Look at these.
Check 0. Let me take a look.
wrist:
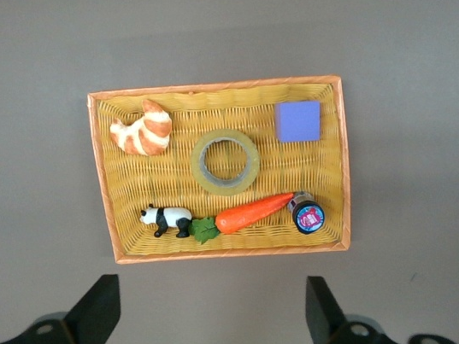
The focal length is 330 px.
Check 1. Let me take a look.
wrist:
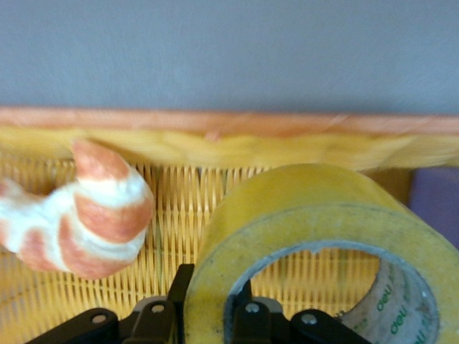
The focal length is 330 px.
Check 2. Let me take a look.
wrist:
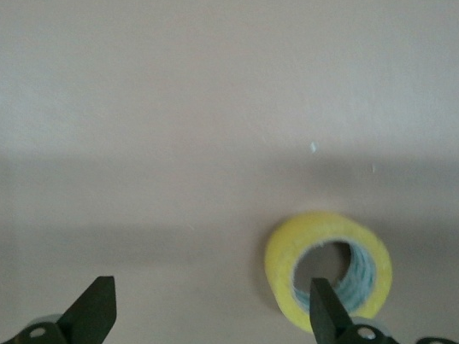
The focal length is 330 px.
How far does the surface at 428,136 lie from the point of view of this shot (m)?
0.342 m
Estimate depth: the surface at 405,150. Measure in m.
0.342 m
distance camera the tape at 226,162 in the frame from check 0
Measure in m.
0.585 m
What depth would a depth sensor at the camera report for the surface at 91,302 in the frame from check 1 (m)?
0.253 m
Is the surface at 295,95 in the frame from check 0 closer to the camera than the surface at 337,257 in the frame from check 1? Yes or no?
no
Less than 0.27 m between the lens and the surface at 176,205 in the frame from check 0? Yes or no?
no
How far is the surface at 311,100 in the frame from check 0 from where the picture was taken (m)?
0.550 m
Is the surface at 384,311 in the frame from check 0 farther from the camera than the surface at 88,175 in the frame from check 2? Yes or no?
yes
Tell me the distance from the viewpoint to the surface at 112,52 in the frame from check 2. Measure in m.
0.310 m
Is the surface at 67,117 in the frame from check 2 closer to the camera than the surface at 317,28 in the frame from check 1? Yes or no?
no
